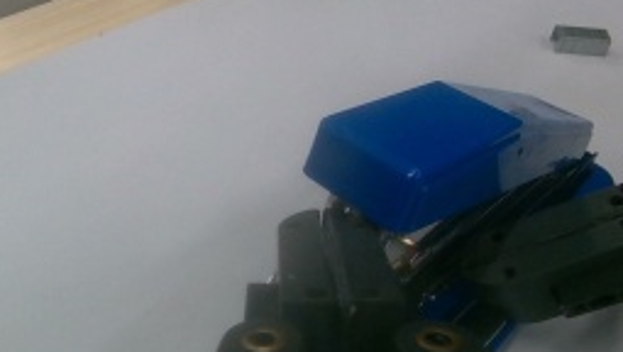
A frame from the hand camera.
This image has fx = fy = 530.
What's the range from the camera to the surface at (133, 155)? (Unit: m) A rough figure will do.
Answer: 0.20 meters
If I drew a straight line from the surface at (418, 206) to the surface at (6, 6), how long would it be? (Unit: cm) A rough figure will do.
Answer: 146 centimeters
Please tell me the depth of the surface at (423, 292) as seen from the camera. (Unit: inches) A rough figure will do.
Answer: 5 inches
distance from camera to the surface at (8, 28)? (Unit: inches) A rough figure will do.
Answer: 12 inches
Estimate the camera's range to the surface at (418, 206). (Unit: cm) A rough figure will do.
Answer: 9 centimeters
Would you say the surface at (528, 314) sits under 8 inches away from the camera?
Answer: Yes
